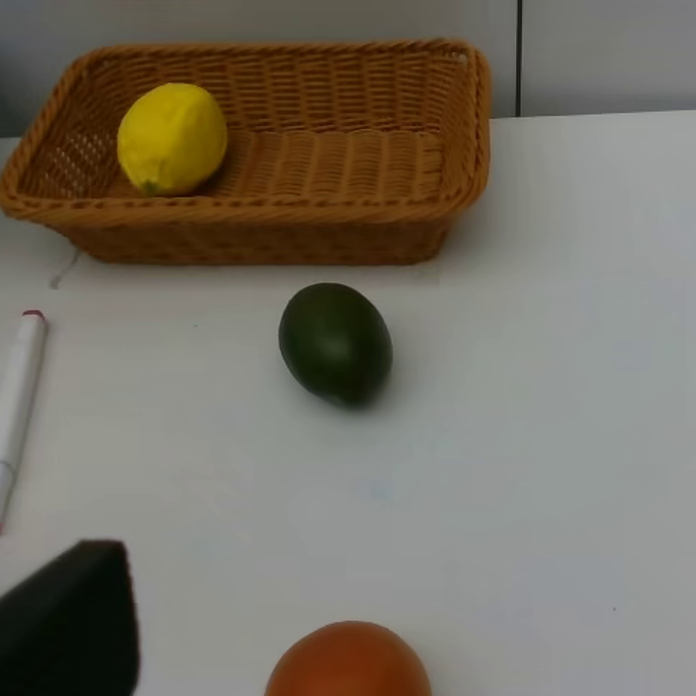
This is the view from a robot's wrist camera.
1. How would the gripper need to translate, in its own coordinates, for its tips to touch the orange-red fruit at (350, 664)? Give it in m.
left 0.037 metres / down 0.163 metres / forward 0.165 metres
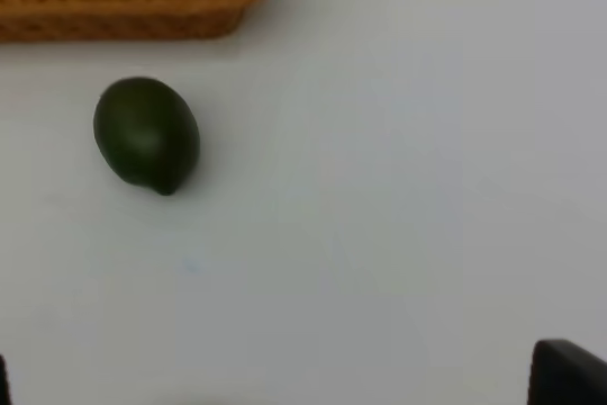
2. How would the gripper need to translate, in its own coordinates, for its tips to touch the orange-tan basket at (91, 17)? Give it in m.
left 0.104 metres / up 0.019 metres / forward 0.366 metres
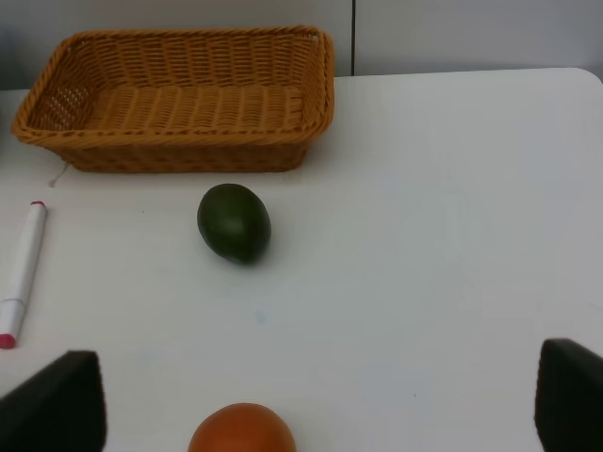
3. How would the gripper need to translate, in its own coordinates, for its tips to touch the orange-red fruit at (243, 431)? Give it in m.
left 0.037 metres / down 0.163 metres / forward 0.166 metres
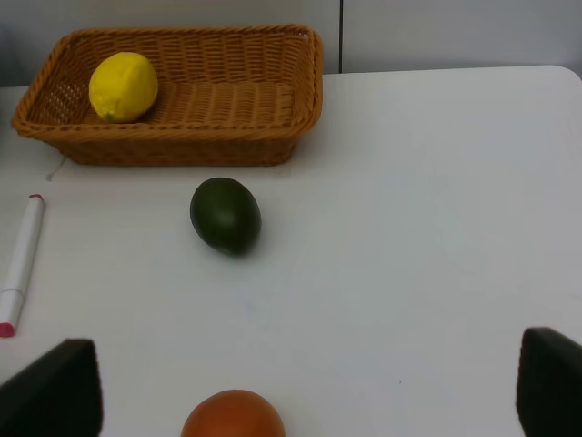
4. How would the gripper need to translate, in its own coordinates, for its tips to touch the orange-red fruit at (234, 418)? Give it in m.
left 0.037 metres / down 0.163 metres / forward 0.165 metres
